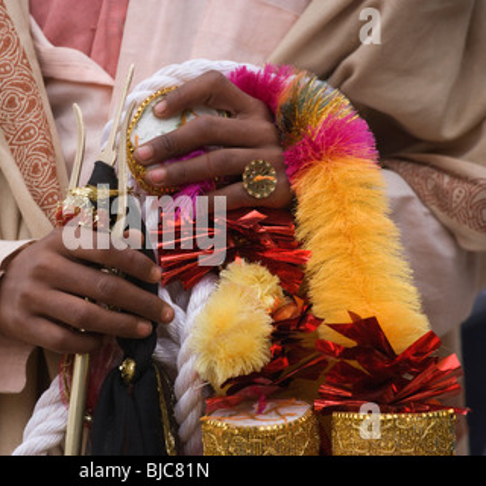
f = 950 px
Query: please estimate depth for the red tinsel ribbon at x=386, y=372
Options: 423 millimetres | 807 millimetres | 1538 millimetres | 222 millimetres
Result: 807 millimetres
Query: Estimate how far the red foil bow at x=239, y=243 lies from the fuzzy tassel at x=339, y=205 in the physical scene.
Options: 58 millimetres | 34 millimetres | 20 millimetres | 99 millimetres
Result: 99 millimetres
Query: Depth to the fuzzy tassel at x=339, y=205, please.
Options: 1454 millimetres | 869 millimetres | 2431 millimetres
Result: 869 millimetres
Query: distance from camera to the red foil bow at x=239, y=243?
Options: 1496 millimetres | 893 millimetres | 319 millimetres | 534 millimetres
Result: 893 millimetres
Query: what is distance between the point at x=233, y=413 and the red tinsel ribbon at x=386, y=372
Options: 134 millimetres | 276 millimetres
Result: 134 millimetres
Query: Tell me how far into the scene the gold embossed container at x=394, y=433 sits, measured from the camera.
Options: 387 millimetres | 777 millimetres
Result: 777 millimetres
